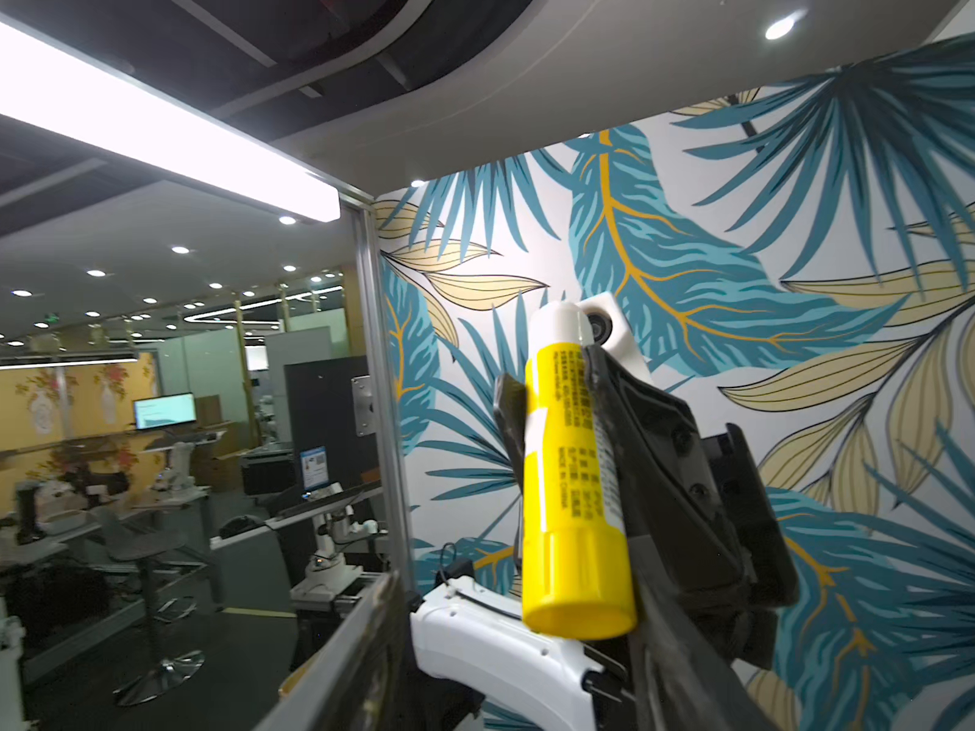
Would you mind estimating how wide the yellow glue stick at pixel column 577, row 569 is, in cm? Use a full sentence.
Edge to edge, the yellow glue stick at pixel column 577, row 569 spans 2 cm.

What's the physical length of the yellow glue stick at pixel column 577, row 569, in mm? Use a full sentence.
The true length of the yellow glue stick at pixel column 577, row 569, not its pixel size, is 90 mm.

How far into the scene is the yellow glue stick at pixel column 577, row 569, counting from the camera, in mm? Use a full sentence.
From where the picture was taken, the yellow glue stick at pixel column 577, row 569 is about 82 mm away.

